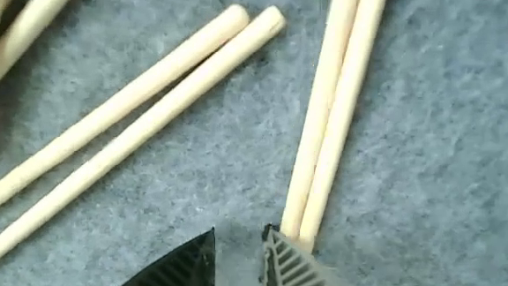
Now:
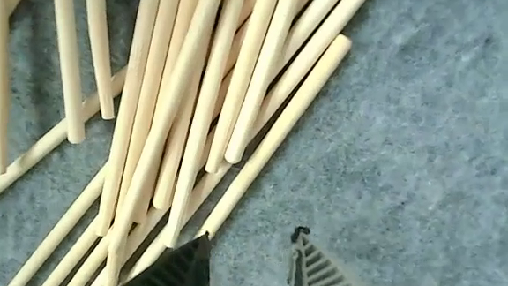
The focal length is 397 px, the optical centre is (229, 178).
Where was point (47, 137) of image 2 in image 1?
out of view
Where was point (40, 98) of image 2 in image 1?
out of view
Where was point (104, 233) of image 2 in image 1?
out of view
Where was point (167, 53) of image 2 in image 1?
out of view
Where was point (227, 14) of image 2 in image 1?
out of view
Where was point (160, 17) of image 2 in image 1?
out of view
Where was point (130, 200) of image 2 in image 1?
out of view
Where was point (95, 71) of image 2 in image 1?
out of view
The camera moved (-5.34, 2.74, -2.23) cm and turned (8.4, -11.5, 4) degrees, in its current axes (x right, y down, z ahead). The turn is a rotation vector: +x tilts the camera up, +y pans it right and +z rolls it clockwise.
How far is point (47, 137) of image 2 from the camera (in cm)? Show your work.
Match in image 1: out of view, so can't triangulate
Estimated depth ≈ 15.0 cm
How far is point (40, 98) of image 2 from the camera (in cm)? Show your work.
Match in image 1: out of view, so can't triangulate
Estimated depth ≈ 14.8 cm
